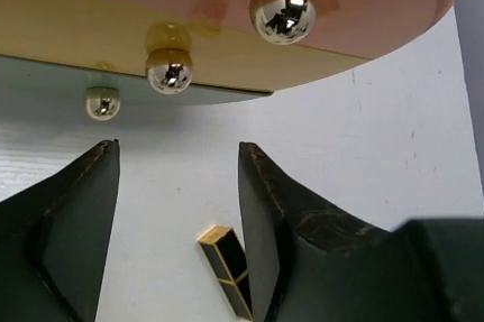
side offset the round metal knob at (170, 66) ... Left 5 mm.
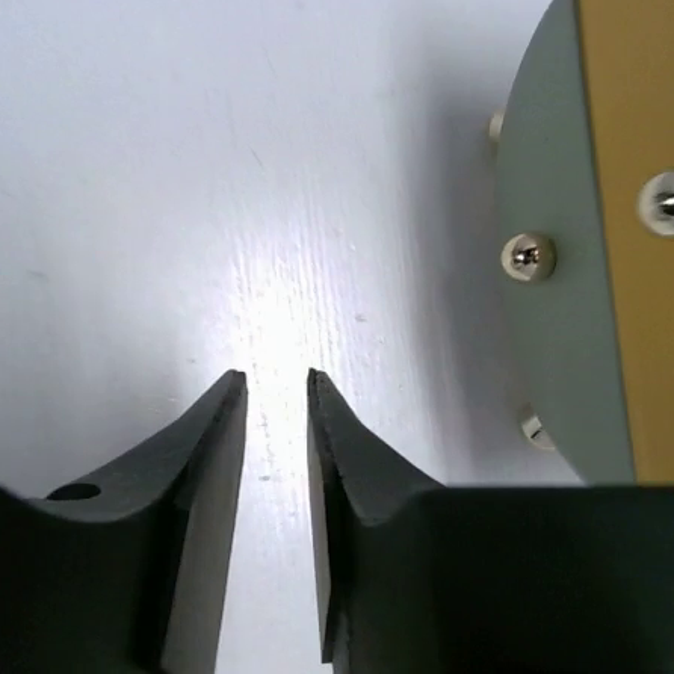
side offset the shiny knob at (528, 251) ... Right 99 mm.
